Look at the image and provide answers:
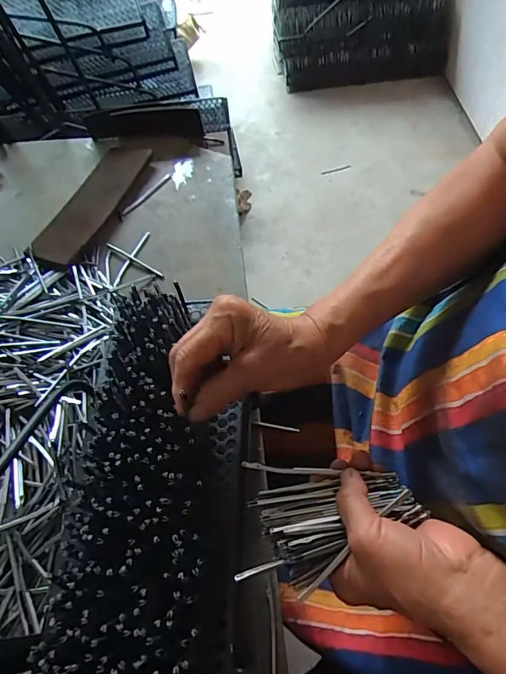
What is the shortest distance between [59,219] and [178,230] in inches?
6.79

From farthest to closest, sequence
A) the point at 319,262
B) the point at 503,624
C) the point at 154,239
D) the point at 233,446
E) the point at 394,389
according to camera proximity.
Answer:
the point at 319,262 > the point at 154,239 > the point at 394,389 > the point at 233,446 > the point at 503,624

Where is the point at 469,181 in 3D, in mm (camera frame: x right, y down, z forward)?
(164, -118, 327)

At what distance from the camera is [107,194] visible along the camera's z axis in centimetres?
64.8

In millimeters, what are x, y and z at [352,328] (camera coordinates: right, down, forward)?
(75, -7, 327)

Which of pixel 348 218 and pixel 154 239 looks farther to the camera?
pixel 348 218

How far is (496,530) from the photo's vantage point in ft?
0.870

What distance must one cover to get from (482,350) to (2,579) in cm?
44.4

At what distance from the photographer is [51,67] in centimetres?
88.8

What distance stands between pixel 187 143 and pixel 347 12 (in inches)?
47.88

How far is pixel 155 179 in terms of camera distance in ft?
2.233

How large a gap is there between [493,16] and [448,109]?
0.914ft

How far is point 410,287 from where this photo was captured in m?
0.337

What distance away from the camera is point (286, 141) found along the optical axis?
1524 mm

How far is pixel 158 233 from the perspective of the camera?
623 mm

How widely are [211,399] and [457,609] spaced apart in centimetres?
19.0

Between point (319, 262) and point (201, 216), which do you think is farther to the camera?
point (319, 262)

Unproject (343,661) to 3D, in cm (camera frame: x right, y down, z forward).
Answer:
(8.2, 29.4, 39.1)

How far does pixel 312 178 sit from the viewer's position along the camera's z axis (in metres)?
1.432

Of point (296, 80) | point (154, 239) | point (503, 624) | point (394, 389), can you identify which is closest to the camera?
point (503, 624)

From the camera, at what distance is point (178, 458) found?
0.327 meters

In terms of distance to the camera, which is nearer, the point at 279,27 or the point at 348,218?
the point at 348,218

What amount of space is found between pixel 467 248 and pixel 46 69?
0.942 m
